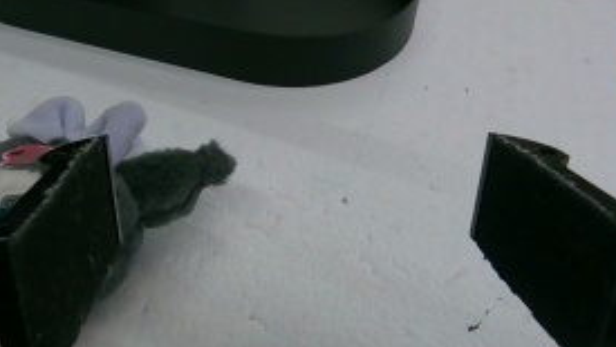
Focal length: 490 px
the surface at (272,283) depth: 17.7 centimeters
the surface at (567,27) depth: 30.6 centimeters
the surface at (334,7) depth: 30.5 centimeters
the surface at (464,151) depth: 23.0 centimeters
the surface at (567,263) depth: 8.5 centimeters
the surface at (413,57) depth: 27.7 centimeters
